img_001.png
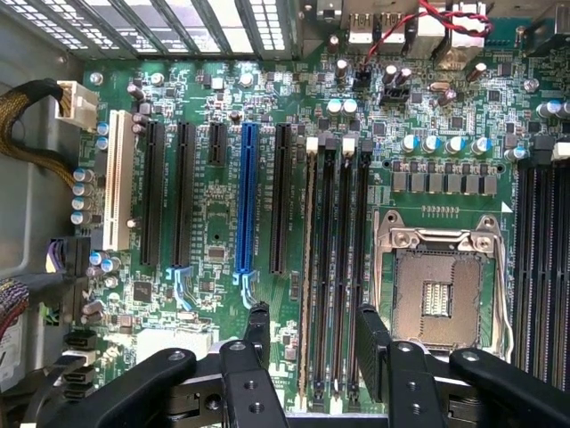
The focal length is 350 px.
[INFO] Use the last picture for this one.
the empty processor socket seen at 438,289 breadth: 4.8 centimetres.
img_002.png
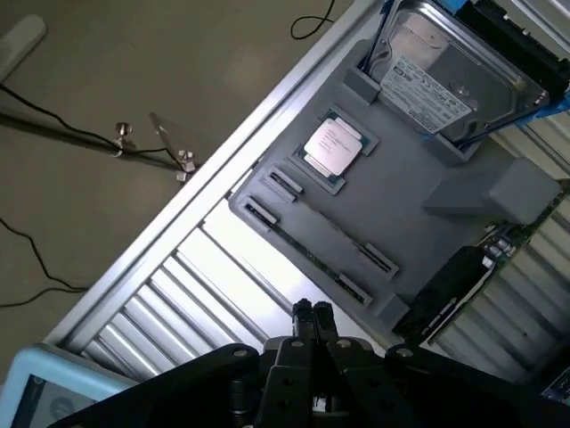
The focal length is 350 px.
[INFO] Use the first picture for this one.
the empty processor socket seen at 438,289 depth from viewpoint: 20.6 centimetres.
